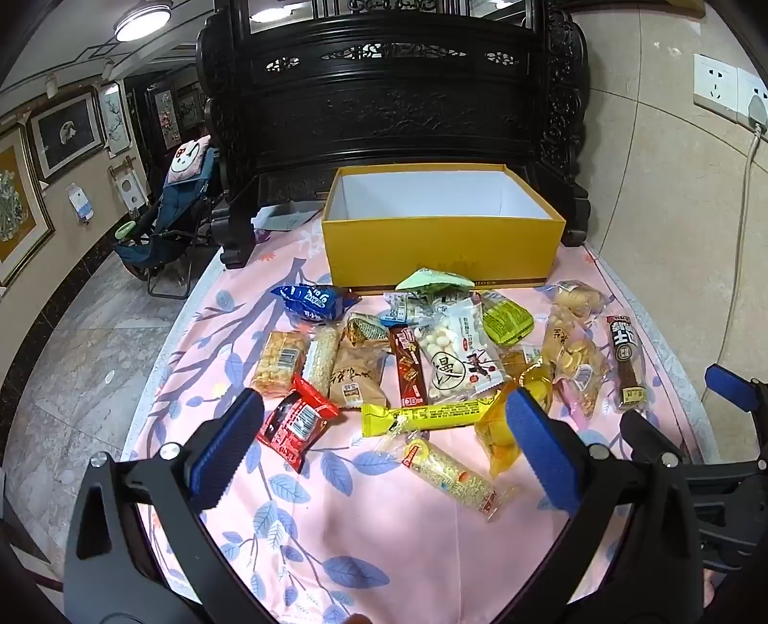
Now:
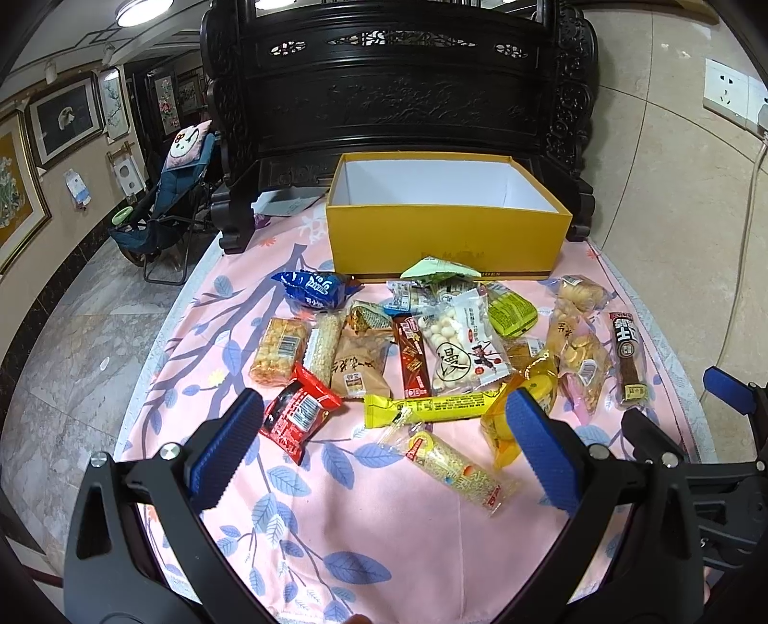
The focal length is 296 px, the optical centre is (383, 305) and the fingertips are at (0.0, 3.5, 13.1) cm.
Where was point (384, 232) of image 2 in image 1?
[379, 246]
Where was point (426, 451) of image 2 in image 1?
[422, 459]
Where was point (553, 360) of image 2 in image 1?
[548, 366]
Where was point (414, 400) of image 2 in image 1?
[409, 409]
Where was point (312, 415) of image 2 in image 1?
[311, 425]
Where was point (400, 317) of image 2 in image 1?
[396, 327]
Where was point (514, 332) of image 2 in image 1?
[510, 340]
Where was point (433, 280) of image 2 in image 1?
[428, 291]
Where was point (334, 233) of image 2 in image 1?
[331, 247]
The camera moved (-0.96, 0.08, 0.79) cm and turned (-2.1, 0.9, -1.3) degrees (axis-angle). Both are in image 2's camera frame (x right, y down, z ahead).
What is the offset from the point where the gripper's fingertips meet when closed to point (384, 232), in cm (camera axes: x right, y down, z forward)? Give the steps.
Match in image 1: (379, 246)
Lens distortion: small
Corrected for the turn = (379, 246) rotated by (2.1, -0.9, 1.3) degrees = (376, 234)
Shift in x = 376 - 384 = -8 px, too small to triangulate
Depth by eye ≈ 35.1 cm
Right of the camera ≈ 0.2 cm
Down from the camera ≈ -8.8 cm
Offset = (right, down, depth) - fingertips = (0.2, -8.8, 35.1) - (0.0, 3.5, 13.1) = (0.2, -12.3, 22.0) cm
If I closed now, would that point be between the fingertips? no
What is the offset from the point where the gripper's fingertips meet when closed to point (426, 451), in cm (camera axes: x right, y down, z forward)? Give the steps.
Match in image 1: (422, 459)
Lens distortion: large, but it has little effect on this depth
Corrected for the turn = (422, 459) rotated by (2.1, -0.9, 1.3) degrees = (413, 446)
Shift in x = 413 - 426 = -13 px
Pixels from centre = 413 - 383 = 30 px
Depth = (focal length × move right - pixels from centre × move ahead) / shift = (296 × (-0.96) - 30 × 0.79) / (-13) = (-284.16 - 23.7) / (-13) = -307.86 / (-13) = 23.7 cm
Right of the camera ≈ 3.9 cm
Down from the camera ≈ 13.0 cm
Offset = (right, down, depth) - fingertips = (3.9, 13.0, 23.7) - (0.0, 3.5, 13.1) = (3.9, 9.5, 10.6) cm
If I closed now, would that point be between the fingertips? no
